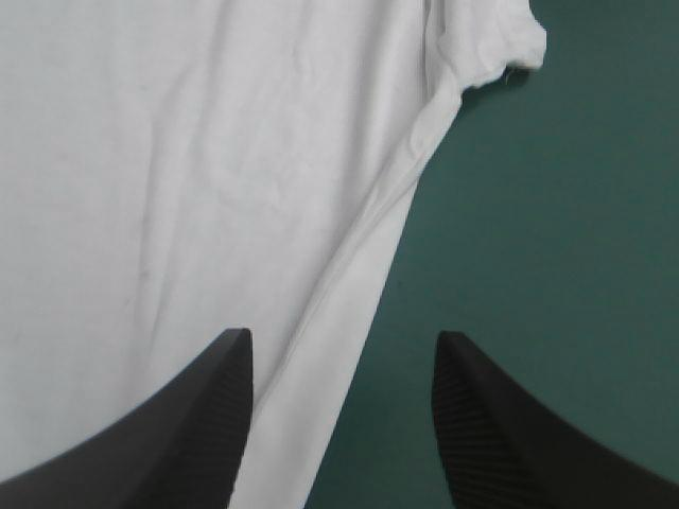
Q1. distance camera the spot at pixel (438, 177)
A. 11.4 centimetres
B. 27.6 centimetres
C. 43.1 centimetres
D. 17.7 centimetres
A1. B

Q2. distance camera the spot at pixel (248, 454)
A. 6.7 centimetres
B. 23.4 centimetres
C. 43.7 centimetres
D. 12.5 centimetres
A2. B

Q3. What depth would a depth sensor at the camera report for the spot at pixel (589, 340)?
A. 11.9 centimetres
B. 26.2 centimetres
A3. B

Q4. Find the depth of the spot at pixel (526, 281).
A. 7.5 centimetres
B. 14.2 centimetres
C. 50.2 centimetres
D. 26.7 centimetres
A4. D

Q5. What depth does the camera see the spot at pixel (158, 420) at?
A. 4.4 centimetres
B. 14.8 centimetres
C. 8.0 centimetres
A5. C

